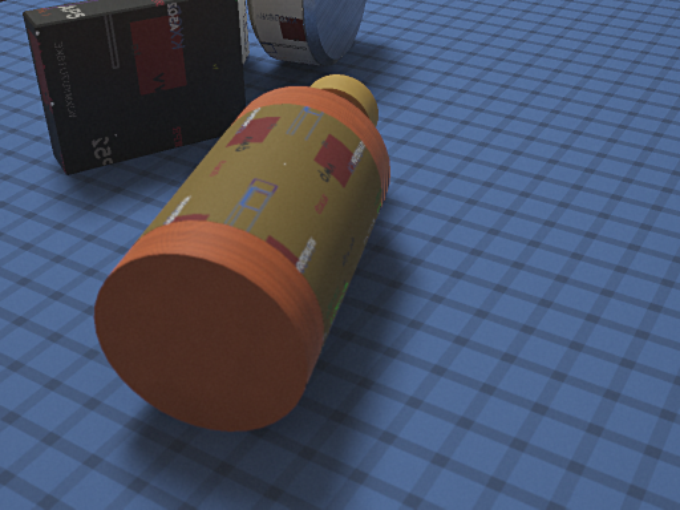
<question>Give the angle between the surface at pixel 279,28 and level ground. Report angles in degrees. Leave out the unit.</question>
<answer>72</answer>
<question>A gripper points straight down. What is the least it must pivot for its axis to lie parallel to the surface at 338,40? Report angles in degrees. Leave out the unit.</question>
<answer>0</answer>
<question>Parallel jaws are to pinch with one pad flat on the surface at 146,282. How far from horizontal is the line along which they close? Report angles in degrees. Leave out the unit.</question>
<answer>0</answer>
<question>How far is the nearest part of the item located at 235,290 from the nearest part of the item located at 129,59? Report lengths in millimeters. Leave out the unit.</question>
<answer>47</answer>
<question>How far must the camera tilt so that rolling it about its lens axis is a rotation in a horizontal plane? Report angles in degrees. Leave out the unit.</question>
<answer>56</answer>
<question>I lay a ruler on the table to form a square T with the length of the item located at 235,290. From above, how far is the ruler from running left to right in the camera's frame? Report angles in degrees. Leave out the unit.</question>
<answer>15</answer>
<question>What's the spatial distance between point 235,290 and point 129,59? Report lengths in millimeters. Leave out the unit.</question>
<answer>172</answer>
